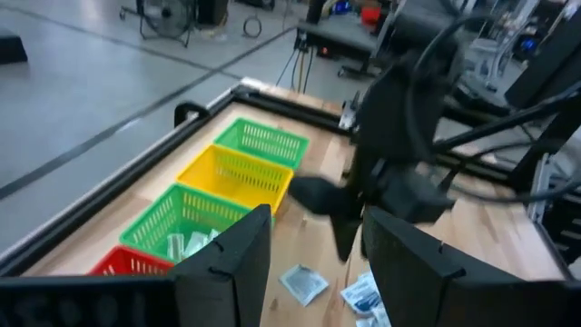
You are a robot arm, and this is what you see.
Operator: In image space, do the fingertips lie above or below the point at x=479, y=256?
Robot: above
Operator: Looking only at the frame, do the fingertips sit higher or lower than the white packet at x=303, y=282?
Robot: higher
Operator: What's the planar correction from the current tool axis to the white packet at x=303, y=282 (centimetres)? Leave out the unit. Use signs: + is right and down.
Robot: (0.3, 22.7)
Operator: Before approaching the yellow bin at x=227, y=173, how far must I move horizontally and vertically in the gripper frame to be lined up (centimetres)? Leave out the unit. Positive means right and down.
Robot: (-12.9, 13.5)
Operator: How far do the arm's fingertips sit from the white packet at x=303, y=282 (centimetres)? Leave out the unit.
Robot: 31.8
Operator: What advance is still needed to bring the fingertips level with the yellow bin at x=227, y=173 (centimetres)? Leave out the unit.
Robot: 39.2
